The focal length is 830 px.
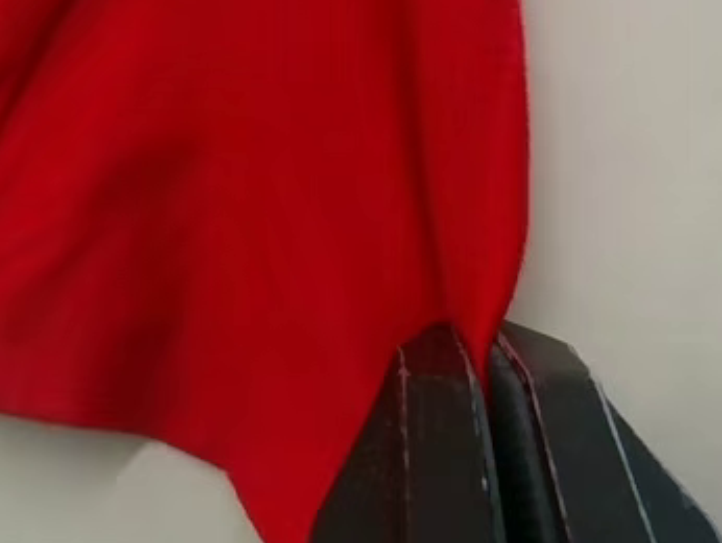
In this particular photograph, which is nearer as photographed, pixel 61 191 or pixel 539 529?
pixel 539 529

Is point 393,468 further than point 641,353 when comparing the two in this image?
No

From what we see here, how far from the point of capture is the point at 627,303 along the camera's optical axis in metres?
0.103

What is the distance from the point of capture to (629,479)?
65mm

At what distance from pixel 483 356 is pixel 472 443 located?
0.050 ft

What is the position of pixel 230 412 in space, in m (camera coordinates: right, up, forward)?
(-0.017, -0.019, 0.109)

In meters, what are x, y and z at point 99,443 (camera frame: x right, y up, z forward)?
(-0.038, -0.025, 0.121)

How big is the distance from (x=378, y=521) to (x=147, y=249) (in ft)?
0.200

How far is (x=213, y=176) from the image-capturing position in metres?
0.111

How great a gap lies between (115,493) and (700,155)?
0.094 metres

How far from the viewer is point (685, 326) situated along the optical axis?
0.336ft

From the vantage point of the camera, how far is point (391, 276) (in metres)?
0.097

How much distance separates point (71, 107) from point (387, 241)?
1.86 inches

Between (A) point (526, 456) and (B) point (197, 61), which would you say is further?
(B) point (197, 61)

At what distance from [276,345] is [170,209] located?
0.024 meters

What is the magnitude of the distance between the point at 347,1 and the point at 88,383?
60mm

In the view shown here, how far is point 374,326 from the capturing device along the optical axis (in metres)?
0.098

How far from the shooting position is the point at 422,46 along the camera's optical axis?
9.6 centimetres

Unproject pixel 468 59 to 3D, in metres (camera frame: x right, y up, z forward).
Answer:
(0.012, 0.024, 0.094)

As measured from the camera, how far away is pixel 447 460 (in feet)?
0.214

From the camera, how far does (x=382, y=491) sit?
6.5 cm
